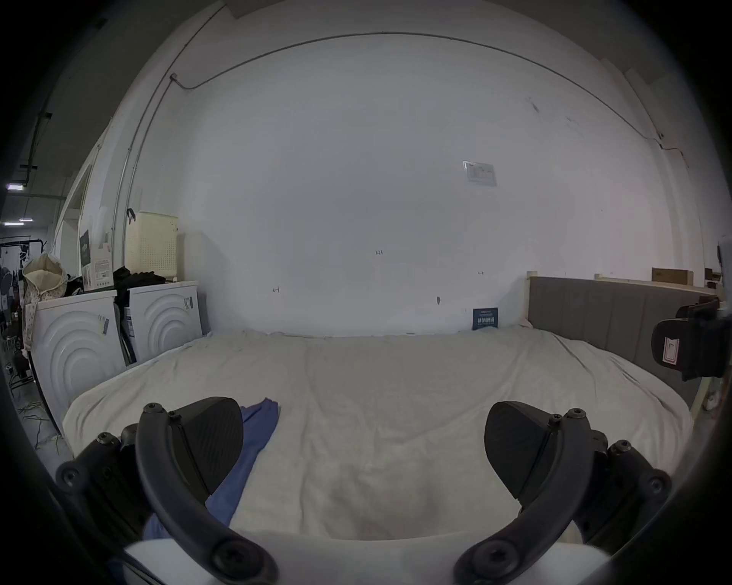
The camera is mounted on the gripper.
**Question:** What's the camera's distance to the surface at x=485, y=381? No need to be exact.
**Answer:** about 56 cm

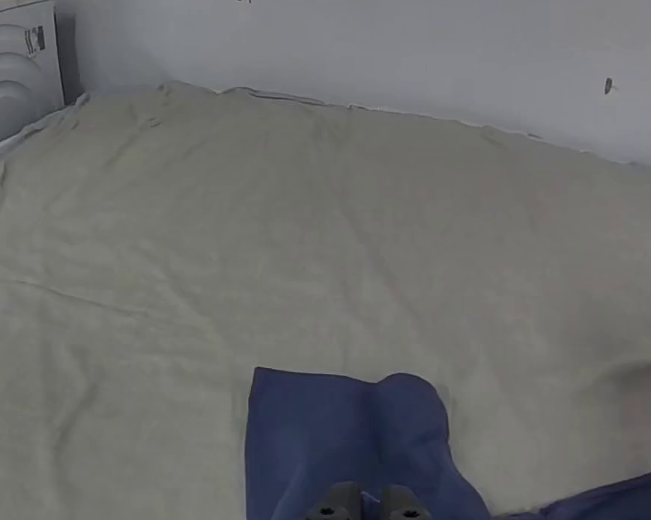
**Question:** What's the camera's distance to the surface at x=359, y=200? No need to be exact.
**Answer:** about 55 cm

